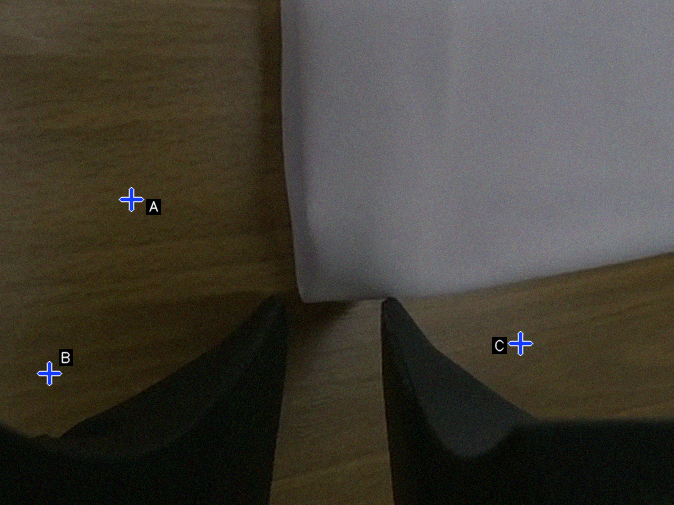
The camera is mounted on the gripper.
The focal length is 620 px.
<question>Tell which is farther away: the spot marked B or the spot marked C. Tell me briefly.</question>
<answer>The spot marked C is more distant.</answer>
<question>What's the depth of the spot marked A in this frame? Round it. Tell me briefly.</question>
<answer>Looks like 14 cm.</answer>
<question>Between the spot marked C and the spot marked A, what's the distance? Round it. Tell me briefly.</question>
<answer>The distance is about 12 cm.</answer>
